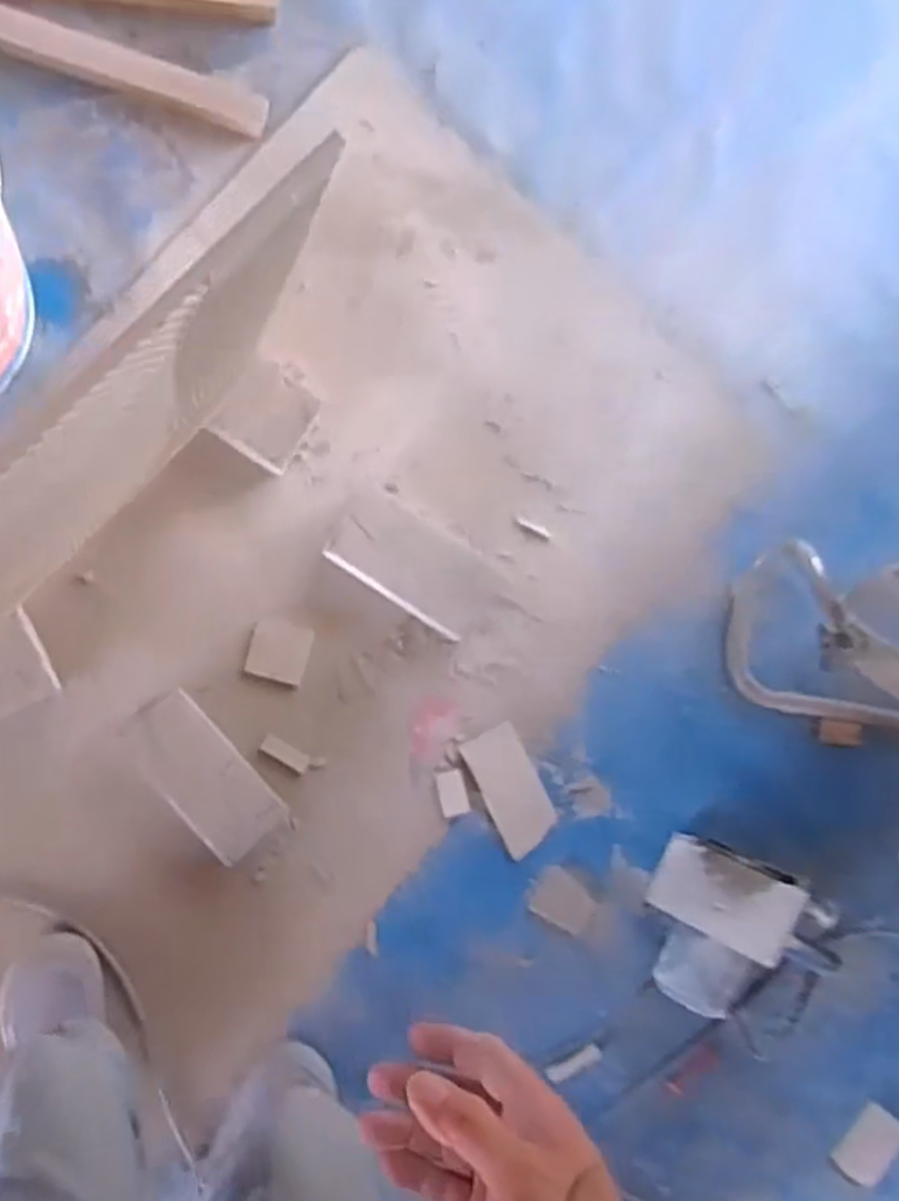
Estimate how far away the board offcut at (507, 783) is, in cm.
114.5
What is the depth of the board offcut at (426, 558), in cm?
109.5
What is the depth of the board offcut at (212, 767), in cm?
106.7
